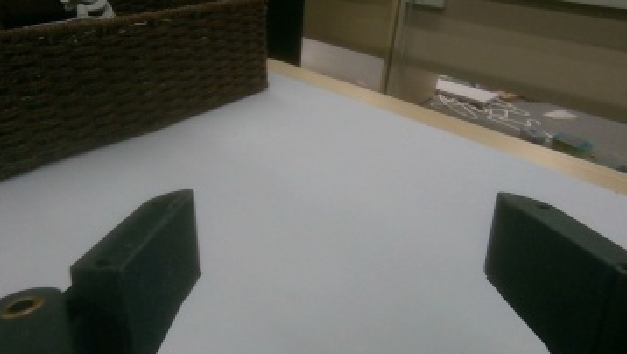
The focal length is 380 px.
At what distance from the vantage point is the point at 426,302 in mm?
247

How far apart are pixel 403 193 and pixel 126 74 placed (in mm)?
300

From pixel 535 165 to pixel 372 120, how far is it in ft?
0.612

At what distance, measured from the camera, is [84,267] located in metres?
0.062

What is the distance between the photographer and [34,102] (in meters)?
0.335

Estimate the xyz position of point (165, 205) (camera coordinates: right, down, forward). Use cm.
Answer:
(-3.4, 0.7, 8.6)

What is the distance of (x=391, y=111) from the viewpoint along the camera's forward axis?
551 mm

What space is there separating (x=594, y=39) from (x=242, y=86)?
1.463 meters

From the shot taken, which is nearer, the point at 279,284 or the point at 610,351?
the point at 610,351

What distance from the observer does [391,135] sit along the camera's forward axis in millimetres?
447

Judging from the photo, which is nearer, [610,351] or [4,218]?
[610,351]

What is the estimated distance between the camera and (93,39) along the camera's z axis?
0.351 meters

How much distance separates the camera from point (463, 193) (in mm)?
353

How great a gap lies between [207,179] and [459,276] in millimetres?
230

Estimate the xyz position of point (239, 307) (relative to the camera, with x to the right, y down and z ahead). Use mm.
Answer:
(-47, 82, 237)

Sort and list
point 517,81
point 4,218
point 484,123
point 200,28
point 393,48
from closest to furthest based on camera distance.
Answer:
point 4,218, point 200,28, point 517,81, point 393,48, point 484,123

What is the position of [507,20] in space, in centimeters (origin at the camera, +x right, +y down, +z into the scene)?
(77.4, -62.7, 153.7)

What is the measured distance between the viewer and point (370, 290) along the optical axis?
0.253 m

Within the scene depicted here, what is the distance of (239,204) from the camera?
32.5 centimetres

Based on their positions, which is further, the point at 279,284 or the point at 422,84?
the point at 422,84

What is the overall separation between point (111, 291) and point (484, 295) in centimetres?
25.0

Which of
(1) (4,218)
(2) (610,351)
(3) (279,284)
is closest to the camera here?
(2) (610,351)

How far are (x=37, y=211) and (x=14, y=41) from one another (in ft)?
0.465
